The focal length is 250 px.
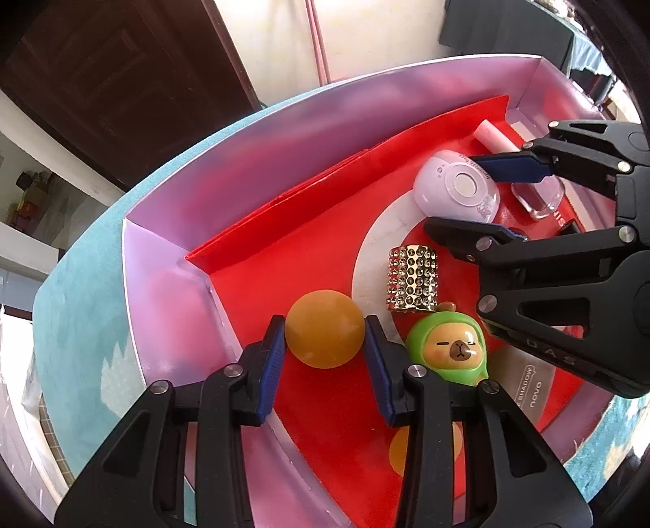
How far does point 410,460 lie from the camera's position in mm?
44

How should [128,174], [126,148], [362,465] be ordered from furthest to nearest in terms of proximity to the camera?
[128,174] → [126,148] → [362,465]

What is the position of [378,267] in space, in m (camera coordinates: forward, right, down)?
(0.132, 0.030, 0.004)

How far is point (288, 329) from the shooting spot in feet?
0.361

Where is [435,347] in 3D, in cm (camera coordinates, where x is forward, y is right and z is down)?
(9.3, 4.7, 3.7)

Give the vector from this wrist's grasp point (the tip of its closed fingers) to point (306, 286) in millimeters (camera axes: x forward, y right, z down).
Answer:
(8, -9, -19)

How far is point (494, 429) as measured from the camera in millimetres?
43

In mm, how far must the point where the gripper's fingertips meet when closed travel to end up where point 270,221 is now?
62

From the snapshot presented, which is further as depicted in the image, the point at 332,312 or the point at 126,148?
the point at 126,148

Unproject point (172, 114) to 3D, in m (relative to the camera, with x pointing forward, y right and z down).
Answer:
(0.619, -0.505, -0.485)

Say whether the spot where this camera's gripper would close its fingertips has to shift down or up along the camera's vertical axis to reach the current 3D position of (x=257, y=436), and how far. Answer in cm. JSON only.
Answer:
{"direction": "down", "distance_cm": 6.4}

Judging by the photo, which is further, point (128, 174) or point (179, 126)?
point (128, 174)

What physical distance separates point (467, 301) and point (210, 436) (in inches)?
5.39

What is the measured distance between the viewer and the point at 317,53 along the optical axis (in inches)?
30.66

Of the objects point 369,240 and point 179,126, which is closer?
point 369,240

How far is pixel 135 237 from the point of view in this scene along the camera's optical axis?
4.07 inches

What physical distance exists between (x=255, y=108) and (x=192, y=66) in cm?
27.3

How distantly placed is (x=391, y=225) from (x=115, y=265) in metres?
0.231

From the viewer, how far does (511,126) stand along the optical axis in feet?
0.479

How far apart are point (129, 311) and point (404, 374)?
0.109 m

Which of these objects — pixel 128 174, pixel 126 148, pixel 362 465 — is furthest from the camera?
pixel 128 174

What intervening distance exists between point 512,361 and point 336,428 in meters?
0.104

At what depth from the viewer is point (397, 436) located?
101 millimetres

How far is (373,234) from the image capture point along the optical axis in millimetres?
140

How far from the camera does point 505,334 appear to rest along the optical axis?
0.249ft

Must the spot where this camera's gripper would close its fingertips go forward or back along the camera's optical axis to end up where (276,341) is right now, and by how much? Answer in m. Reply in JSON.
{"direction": "back", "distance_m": 0.034}

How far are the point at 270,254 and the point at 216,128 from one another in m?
0.833
